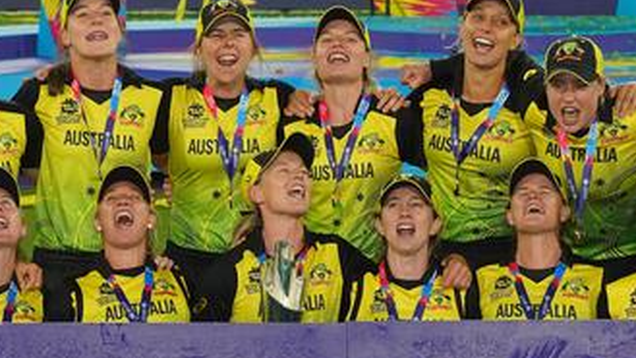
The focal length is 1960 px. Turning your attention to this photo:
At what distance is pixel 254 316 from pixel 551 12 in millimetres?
13564

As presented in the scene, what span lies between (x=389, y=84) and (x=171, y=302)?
9.49 metres

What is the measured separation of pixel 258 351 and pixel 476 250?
6.79 feet

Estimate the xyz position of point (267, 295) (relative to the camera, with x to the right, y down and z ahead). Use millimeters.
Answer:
(-169, 390, 6594)

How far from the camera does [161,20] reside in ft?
71.8

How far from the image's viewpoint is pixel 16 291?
7376mm

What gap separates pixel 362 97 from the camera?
26.3 feet

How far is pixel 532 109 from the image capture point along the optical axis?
7.95m

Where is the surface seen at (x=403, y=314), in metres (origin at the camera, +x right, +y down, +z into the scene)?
(0.31, 0.50, 7.23)

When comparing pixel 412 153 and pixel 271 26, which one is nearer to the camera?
pixel 412 153

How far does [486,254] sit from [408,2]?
12.4m

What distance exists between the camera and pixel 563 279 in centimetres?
739

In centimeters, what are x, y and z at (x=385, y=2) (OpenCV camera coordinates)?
(69, -180, 2010)

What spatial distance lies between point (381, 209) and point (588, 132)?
1048 millimetres

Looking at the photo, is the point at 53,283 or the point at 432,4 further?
the point at 432,4

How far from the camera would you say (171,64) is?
58.5 ft

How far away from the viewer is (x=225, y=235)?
8236 mm

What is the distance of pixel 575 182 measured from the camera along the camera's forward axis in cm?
793

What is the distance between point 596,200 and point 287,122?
132 centimetres

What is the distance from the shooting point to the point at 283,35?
20.2 m
